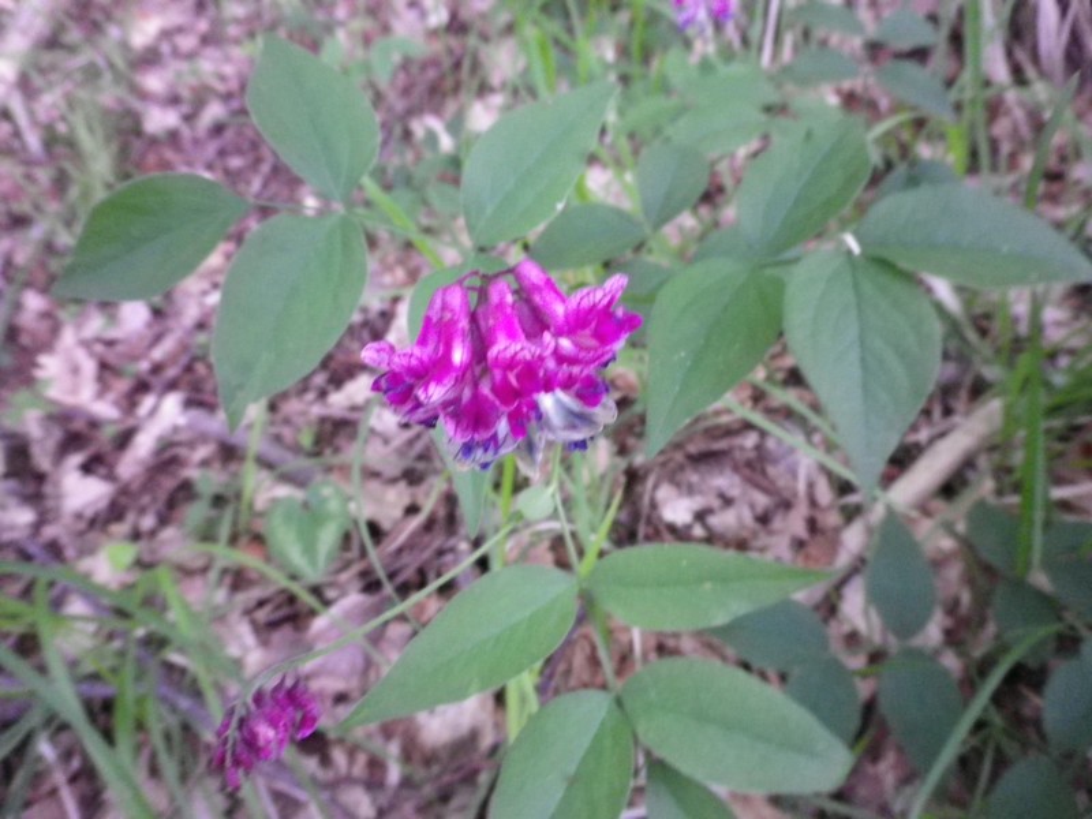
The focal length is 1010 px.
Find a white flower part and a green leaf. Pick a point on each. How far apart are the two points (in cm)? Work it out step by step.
White flower part: pixel (573, 417), depth ≈ 18.2 cm
Green leaf: pixel (690, 584), depth ≈ 18.4 cm
Gap in the image plane ≈ 3.7 cm
Depth gap = 18.4 − 18.2 = 0.2 cm
Distance = √(gap in the image plane² + depth gap²) = √(3.7² + 0.2²) = 3.7 cm
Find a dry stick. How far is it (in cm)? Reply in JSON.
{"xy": [916, 486], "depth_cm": 28.7}
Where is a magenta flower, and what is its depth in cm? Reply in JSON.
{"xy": [508, 363], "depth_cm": 16.8}
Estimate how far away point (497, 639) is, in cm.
17.7
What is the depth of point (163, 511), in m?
0.33
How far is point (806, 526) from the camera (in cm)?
29.2
